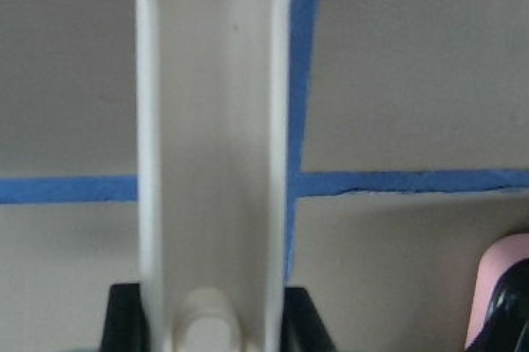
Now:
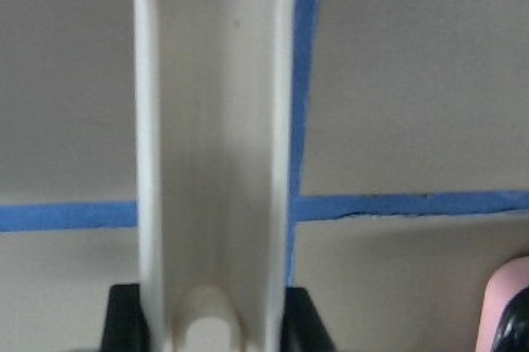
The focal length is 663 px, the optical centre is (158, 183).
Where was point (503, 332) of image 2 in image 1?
[496, 304]
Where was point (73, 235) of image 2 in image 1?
[83, 208]
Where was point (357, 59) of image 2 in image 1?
[357, 39]
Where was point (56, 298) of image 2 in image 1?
[66, 269]
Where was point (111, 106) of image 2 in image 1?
[120, 83]
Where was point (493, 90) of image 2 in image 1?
[488, 71]
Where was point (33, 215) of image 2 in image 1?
[45, 188]
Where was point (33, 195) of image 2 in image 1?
[45, 168]
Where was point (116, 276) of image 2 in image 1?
[124, 248]
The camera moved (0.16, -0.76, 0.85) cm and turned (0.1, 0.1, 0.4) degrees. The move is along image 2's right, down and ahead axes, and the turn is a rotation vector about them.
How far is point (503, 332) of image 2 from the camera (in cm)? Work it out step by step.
In image 1: (496, 304)
Lens distortion: small
With the camera's turn undone = (496, 304) rotated by (-0.1, -0.1, -0.4) degrees = (495, 303)
Disparity in y = 303 − 332 = -29 px
Pixels from centre = 303 − 183 = 120 px
Depth = (focal length × move down − pixels from centre × move ahead) / disparity = (663 × (-0.76) − 120 × 0.85) / (-29) = (-503.88 − 102) / (-29) = -605.88 / (-29) = 20.9 cm
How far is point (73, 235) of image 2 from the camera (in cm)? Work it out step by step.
In image 1: (83, 208)
Lens distortion: small
With the camera's turn undone = (83, 208) rotated by (-0.1, -0.1, -0.4) degrees = (82, 210)
Disparity in y = 210 − 235 = -25 px
Pixels from centre = 210 − 183 = 27 px
Depth = (focal length × move down − pixels from centre × move ahead) / disparity = (663 × (-0.76) − 27 × 0.85) / (-25) = (-503.88 − 22.95) / (-25) = -526.83 / (-25) = 21.1 cm
